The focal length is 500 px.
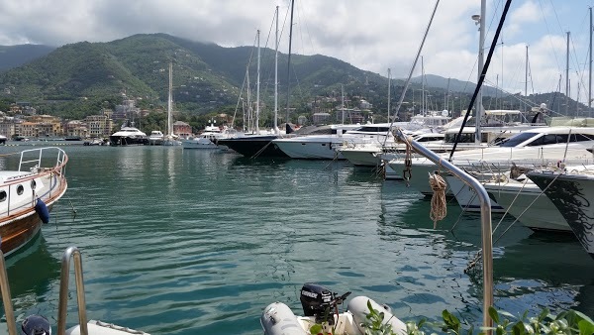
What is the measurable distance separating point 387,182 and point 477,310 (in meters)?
19.0

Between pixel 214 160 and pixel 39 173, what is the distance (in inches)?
1402

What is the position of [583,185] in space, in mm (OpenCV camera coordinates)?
(5413, 346, 9523)

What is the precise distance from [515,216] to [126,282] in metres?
10.2

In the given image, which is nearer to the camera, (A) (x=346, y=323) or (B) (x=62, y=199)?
(A) (x=346, y=323)

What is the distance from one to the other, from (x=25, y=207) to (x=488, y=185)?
1151 cm

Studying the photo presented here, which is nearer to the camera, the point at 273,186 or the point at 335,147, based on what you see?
the point at 273,186

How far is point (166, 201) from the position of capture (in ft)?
66.9

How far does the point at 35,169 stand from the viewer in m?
15.2

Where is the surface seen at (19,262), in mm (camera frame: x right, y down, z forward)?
(-6143, 2092, 11156)

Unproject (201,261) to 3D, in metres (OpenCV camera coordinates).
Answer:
(-2.05, 2.01, 10.81)

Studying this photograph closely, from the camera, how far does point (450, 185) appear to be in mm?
17094

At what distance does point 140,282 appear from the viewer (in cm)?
934

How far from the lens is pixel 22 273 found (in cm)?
1035

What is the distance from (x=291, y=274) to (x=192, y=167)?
32.5 meters

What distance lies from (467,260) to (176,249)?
6.68m

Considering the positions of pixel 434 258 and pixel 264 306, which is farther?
pixel 434 258

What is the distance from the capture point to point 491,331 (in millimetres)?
3861

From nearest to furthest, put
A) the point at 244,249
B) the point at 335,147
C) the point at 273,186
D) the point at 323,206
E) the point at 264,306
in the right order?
the point at 264,306 → the point at 244,249 → the point at 323,206 → the point at 273,186 → the point at 335,147

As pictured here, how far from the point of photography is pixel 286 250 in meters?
12.0

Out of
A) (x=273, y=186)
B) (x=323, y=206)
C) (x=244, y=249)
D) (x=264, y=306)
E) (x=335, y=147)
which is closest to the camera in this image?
(x=264, y=306)

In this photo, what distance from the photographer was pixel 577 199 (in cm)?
971

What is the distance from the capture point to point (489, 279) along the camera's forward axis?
4500 millimetres
